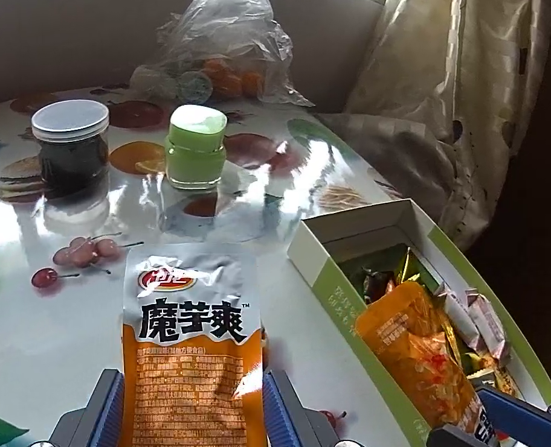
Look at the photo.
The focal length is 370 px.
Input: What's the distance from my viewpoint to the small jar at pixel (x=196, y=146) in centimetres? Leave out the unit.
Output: 30.1
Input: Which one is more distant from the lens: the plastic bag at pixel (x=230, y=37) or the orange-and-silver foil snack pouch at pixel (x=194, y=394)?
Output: plastic bag
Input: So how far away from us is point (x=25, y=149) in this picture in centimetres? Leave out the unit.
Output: 32.2
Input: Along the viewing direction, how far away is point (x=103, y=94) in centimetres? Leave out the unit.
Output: 45.1
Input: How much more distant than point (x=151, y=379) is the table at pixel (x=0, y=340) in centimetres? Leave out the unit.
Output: 6.1
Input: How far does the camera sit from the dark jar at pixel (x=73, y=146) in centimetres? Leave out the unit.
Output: 27.6
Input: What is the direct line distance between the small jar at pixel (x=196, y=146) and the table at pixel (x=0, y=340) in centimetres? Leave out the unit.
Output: 21.1
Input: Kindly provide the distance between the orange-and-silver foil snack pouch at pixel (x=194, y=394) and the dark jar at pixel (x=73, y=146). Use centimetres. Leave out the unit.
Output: 25.0
